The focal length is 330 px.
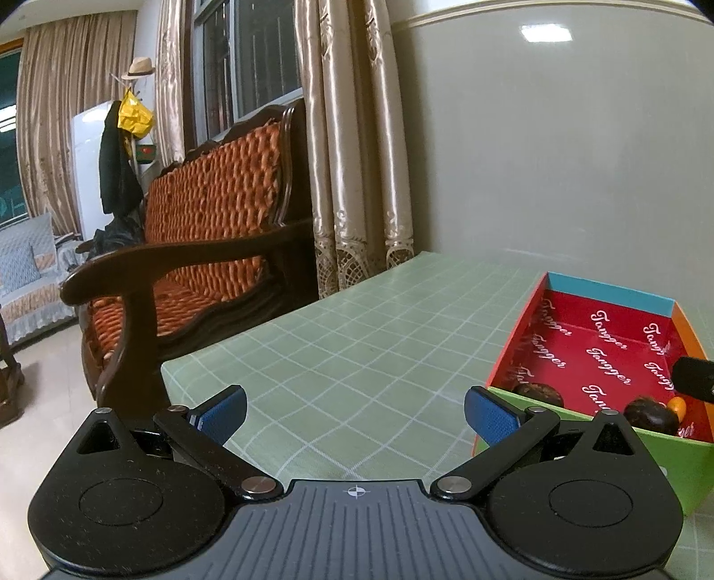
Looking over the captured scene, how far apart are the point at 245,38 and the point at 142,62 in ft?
3.321

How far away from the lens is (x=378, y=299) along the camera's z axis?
44.0cm

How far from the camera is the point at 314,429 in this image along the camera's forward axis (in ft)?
0.729

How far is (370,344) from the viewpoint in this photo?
334 millimetres

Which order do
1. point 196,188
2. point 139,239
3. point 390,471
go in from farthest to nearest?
1. point 139,239
2. point 196,188
3. point 390,471

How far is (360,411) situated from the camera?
0.784 feet

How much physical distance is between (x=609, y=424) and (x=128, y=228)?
218.4cm

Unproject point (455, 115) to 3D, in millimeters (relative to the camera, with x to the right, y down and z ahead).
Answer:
(199, -389, 575)

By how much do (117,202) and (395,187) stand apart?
1936 millimetres

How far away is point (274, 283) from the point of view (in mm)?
794

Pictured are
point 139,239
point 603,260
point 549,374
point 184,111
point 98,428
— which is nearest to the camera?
point 98,428

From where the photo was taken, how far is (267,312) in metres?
0.769

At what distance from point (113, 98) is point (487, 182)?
11.424ft

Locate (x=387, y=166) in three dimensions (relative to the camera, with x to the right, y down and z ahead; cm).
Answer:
(6.2, -28.7, 63.4)

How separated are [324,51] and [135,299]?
24.01 inches

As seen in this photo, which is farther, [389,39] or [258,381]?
[389,39]

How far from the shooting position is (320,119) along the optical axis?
60.2 centimetres

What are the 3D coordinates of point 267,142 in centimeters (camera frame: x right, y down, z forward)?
(-23.5, -43.2, 77.6)

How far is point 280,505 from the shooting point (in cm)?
5.4

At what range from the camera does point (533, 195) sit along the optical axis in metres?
0.531

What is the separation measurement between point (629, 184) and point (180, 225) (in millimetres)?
1467

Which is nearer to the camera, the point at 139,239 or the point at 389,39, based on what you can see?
the point at 389,39

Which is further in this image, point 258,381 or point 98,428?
point 258,381
